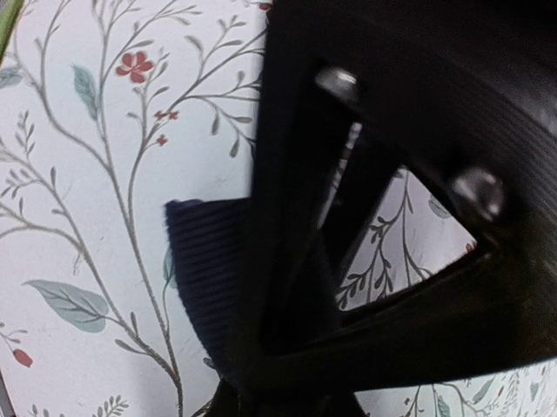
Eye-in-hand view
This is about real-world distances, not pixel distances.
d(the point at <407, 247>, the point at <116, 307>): 13 centimetres
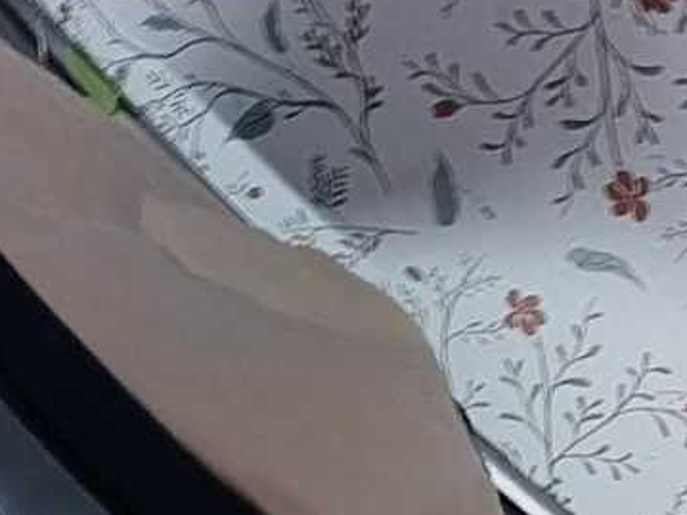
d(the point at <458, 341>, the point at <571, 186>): 8 centimetres
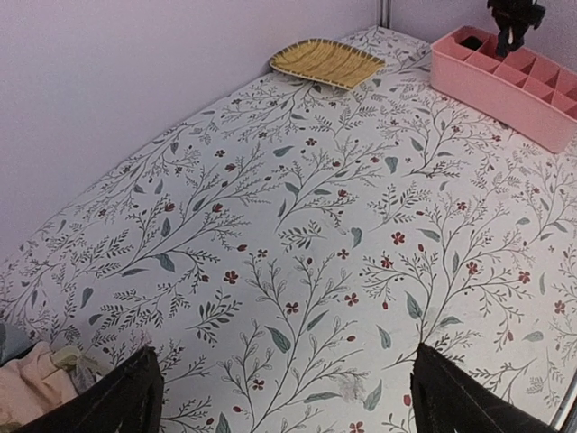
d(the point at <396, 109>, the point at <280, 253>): 32 centimetres
